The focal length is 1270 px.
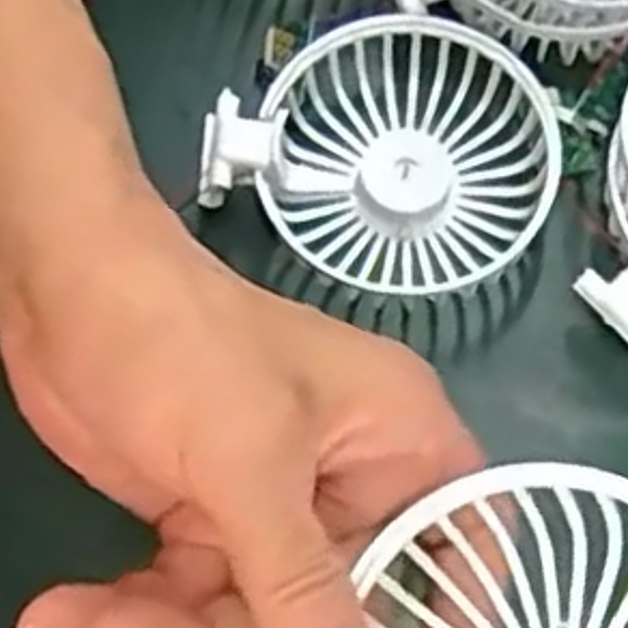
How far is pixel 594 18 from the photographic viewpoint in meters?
0.381

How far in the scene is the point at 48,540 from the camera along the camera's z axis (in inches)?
15.13

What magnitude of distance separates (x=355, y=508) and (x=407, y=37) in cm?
16.9

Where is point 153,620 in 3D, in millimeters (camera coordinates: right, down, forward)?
(-34, 65, 277)

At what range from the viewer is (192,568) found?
298mm

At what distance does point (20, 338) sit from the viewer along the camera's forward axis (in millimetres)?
290

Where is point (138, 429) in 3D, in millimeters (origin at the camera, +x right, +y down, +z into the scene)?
(-35, 23, 259)

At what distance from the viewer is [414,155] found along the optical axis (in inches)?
15.34

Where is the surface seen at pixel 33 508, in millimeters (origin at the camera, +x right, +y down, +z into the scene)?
(-83, 57, 386)

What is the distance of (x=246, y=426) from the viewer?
0.832 ft

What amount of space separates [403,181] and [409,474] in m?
0.129

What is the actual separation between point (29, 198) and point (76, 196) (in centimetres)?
1.3

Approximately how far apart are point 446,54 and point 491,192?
46mm

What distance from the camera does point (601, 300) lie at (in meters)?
0.364

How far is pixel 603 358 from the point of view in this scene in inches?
15.07

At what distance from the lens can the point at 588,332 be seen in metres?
0.386

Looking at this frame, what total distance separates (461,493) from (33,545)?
157mm
